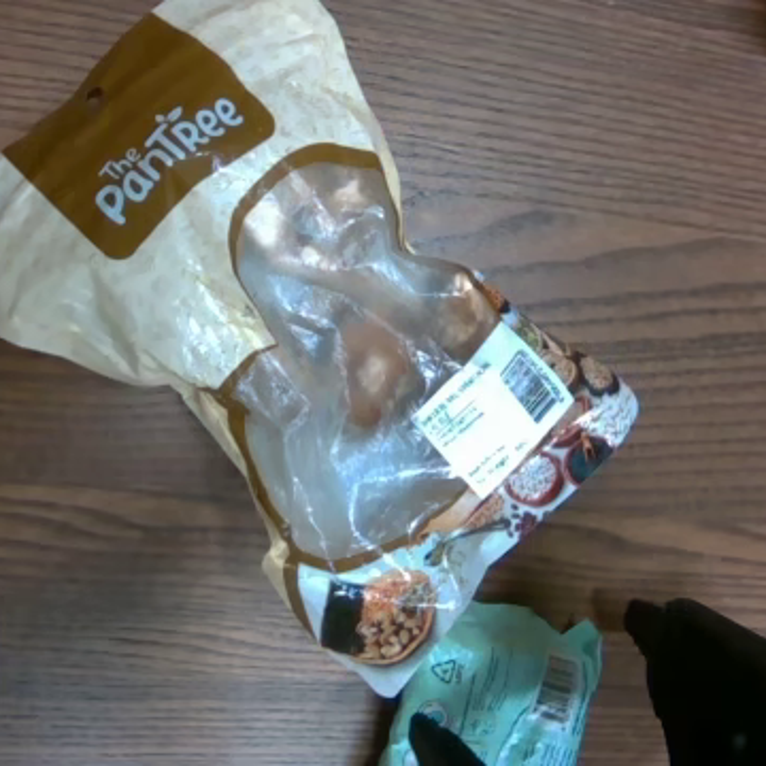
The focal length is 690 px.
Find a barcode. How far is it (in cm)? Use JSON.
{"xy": [533, 384], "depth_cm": 23.5}
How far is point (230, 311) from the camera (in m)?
0.20
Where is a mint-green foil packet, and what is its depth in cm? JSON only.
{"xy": [505, 681], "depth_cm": 25.7}
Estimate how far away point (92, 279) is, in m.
0.20
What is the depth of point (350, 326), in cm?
23.1
